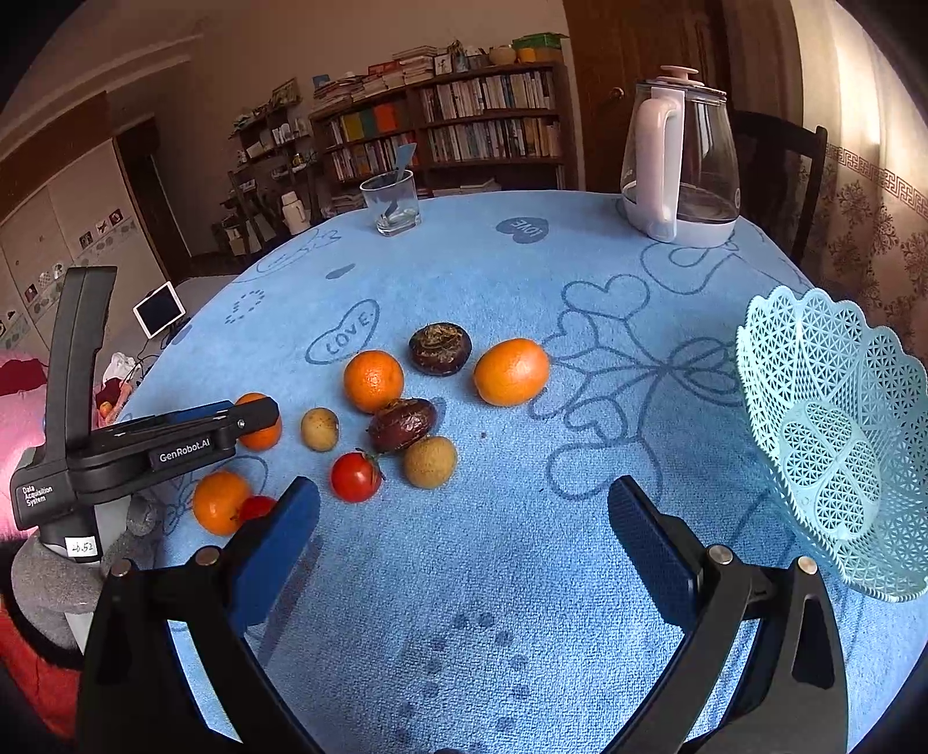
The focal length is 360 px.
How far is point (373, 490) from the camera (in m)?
0.17
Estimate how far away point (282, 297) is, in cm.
36.7
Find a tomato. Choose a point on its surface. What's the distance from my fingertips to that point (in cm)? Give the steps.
Where the fingertips would meet: at (463, 478), depth ≈ 12.9 cm
Tomato: at (355, 476), depth ≈ 17.2 cm
Forward = object depth - fingertip depth = 17.2 - 12.9 = 4.3 cm
Right of the fingertips ≈ -5.4 cm
Down from the fingertips ≈ 1.3 cm
Distance = √(forward² + right² + down²) = √(4.3² + (-5.4)² + 1.3²) = 7.0 cm
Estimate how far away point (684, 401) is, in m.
0.18
